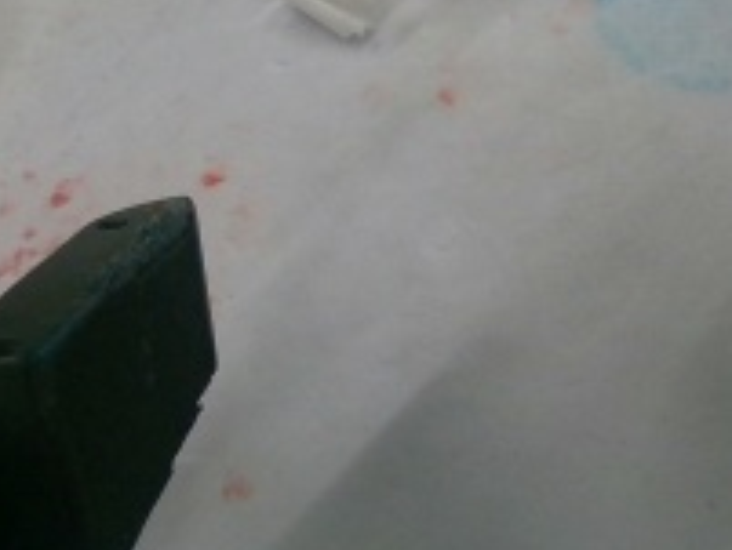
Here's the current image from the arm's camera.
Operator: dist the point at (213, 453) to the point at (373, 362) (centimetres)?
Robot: 3
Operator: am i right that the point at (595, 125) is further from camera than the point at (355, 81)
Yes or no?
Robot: No
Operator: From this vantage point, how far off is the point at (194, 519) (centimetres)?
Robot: 12
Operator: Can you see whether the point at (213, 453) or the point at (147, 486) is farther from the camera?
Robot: point at (213, 453)
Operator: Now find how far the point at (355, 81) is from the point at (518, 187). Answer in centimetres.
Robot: 4
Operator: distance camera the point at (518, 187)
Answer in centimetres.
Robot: 13
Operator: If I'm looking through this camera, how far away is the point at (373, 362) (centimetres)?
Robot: 12
